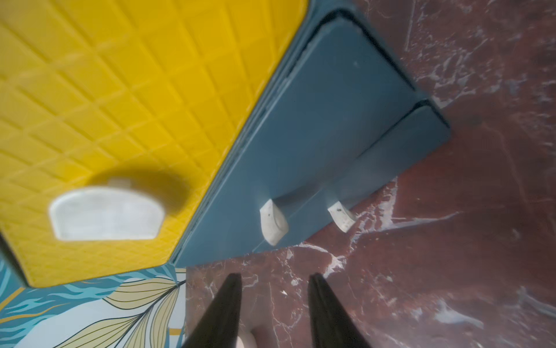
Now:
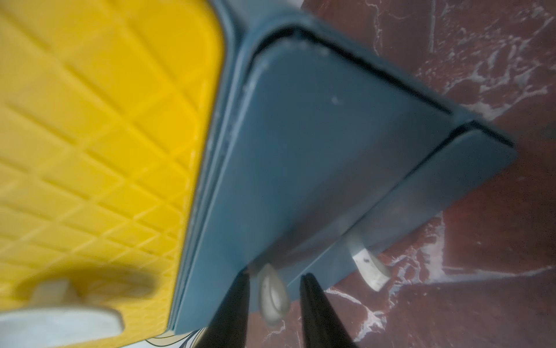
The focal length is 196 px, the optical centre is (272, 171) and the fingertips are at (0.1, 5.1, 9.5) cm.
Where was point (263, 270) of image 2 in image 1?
[268, 204]
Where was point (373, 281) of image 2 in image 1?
[343, 224]
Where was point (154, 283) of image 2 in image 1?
[186, 199]
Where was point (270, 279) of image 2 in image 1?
[274, 210]
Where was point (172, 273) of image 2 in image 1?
[202, 191]
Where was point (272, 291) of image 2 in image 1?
[275, 217]
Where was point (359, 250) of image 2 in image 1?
[333, 202]
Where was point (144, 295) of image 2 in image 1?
[174, 210]
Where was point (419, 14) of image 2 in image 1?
[401, 17]
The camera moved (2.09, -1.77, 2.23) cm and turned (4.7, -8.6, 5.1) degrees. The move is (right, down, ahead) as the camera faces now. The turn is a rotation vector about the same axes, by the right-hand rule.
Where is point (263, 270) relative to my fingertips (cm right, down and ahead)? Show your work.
Same point in image 1: (268, 204)
Lens distortion: small
With the camera's turn undone = (268, 204) rotated by (-4.7, 8.6, -5.1) degrees = (302, 220)
Shift in y = 220 − 270 = -50 px
Pixels from centre = 220 − 171 = 49 px
Depth = (focal length × move down − pixels from centre × move ahead) / shift = (196 × (-1.77) − 49 × 2.23) / (-50) = (-346.92 − 109.27) / (-50) = -456.19 / (-50) = 9.1 cm
Right of the camera ≈ -0.4 cm
Down from the camera ≈ 4.3 cm
From the fingertips = (right, down, depth) − fingertips = (-0.4, 4.3, 9.1) − (0.1, 5.1, 9.5) = (-0.5, -0.8, -0.4) cm
Would the fingertips close on that exact spot? yes
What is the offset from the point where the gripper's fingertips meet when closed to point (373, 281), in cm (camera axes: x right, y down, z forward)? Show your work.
Same point in image 1: (343, 224)
Lens distortion: small
With the camera's turn undone = (343, 224) rotated by (-4.7, 8.6, -5.1) degrees = (387, 238)
Shift in y = 238 − 281 = -43 px
Pixels from centre = 238 − 171 = 67 px
Depth = (focal length × move down − pixels from centre × move ahead) / shift = (196 × (-1.77) − 67 × 2.23) / (-43) = (-346.92 − 149.41) / (-43) = -496.33 / (-43) = 11.5 cm
Right of the camera ≈ 5.9 cm
Down from the camera ≈ 6.1 cm
From the fingertips = (right, down, depth) − fingertips = (5.9, 6.1, 11.5) − (0.1, 5.1, 9.5) = (5.8, 1.0, 2.0) cm
Would the fingertips close on that exact spot? no
